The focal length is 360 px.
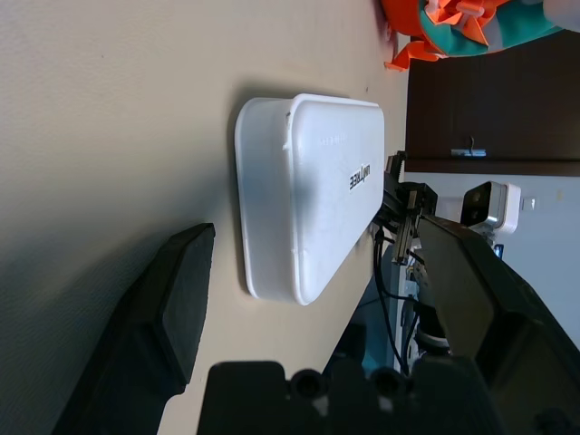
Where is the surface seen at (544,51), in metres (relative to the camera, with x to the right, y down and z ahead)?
(1.446, -0.959, 2.026)

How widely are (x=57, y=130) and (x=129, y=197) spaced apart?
0.088 ft

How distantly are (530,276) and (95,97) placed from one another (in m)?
2.68

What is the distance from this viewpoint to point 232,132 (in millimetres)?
152

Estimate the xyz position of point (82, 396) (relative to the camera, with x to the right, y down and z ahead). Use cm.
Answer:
(-3.6, 3.0, 6.1)

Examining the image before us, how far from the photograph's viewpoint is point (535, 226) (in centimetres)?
218.6

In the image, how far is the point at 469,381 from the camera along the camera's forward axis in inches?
2.34

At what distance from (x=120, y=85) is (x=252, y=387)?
86mm

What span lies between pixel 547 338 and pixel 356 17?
1.093ft

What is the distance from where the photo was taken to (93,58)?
90 millimetres

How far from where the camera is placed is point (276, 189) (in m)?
0.15

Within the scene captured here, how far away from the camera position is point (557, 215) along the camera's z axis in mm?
2133

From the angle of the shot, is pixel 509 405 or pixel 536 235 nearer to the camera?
pixel 509 405

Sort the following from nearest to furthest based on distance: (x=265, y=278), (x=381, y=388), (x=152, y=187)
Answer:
(x=381, y=388)
(x=152, y=187)
(x=265, y=278)

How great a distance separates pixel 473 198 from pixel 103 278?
1.108 ft

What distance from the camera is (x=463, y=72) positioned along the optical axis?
86.06 inches

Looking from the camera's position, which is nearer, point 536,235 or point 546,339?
point 546,339

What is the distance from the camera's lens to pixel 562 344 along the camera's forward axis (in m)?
0.07

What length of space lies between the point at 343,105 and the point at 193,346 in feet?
0.47

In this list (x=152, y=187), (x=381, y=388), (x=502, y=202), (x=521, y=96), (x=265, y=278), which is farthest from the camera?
(x=521, y=96)

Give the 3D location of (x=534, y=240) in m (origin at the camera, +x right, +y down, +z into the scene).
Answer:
(1.508, 0.130, 2.198)

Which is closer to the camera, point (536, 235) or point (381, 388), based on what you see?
point (381, 388)

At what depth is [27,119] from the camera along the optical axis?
0.255 ft
